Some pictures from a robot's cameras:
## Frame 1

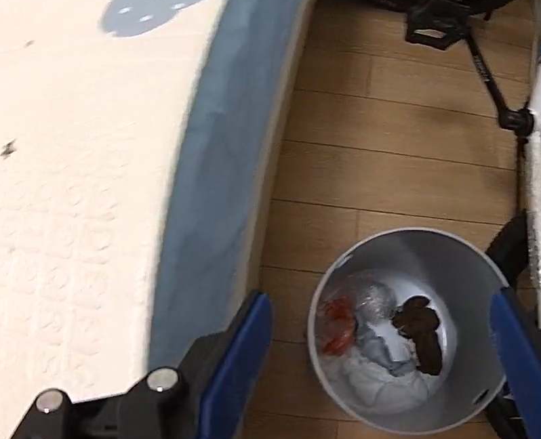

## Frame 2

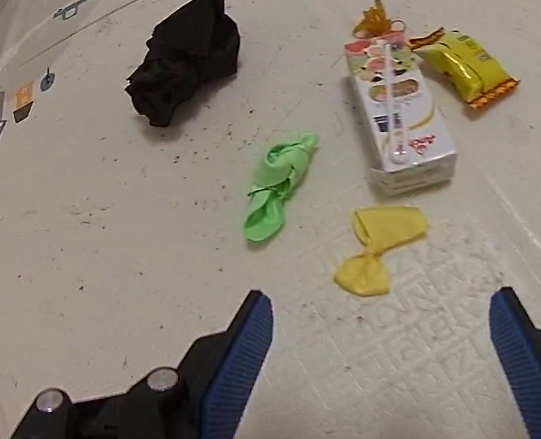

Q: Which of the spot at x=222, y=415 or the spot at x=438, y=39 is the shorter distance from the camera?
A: the spot at x=222, y=415
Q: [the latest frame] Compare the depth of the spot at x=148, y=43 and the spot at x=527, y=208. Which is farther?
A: the spot at x=148, y=43
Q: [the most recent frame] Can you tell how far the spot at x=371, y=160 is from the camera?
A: around 29.2 cm
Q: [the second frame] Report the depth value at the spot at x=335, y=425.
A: around 22.4 cm
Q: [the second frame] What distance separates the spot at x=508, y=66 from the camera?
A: around 31.1 cm
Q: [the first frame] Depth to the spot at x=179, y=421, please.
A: around 7.7 cm
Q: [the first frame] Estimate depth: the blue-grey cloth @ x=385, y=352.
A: around 61.6 cm
